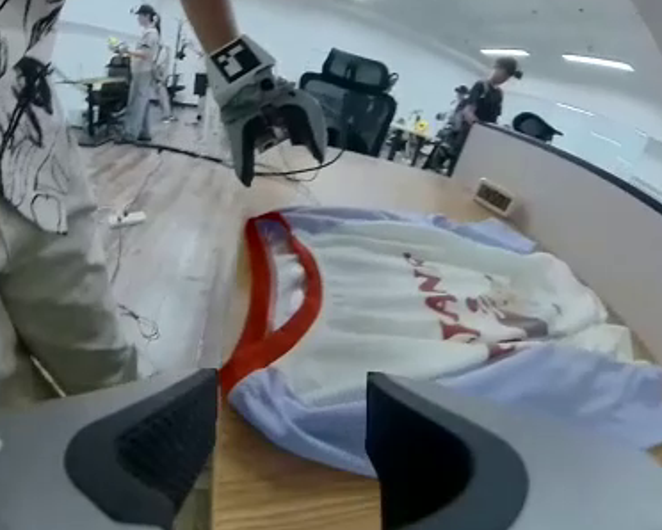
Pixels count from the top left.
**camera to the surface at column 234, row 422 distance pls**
Approx. 151 mm

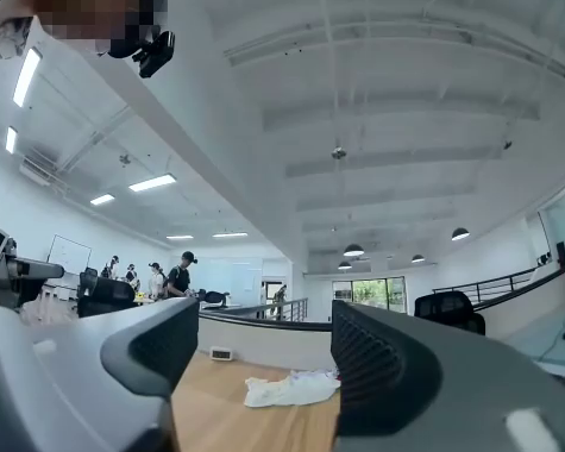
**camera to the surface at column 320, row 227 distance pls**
Approx. 6000 mm

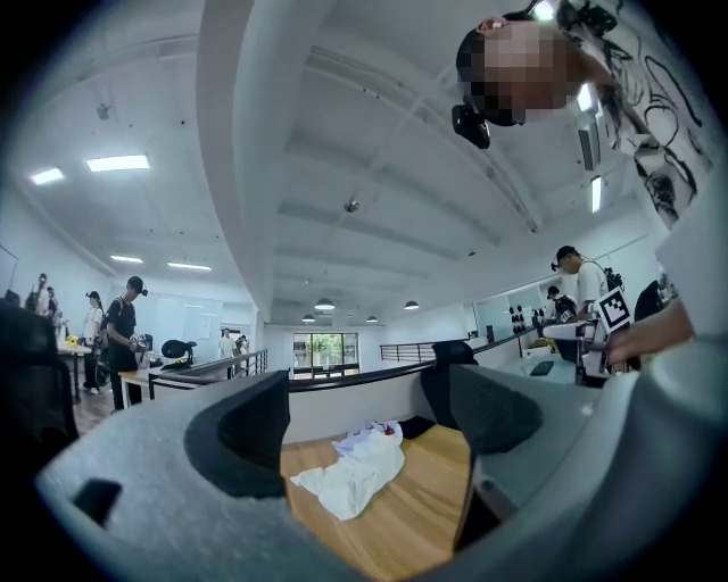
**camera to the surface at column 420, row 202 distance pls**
Approx. 3070 mm

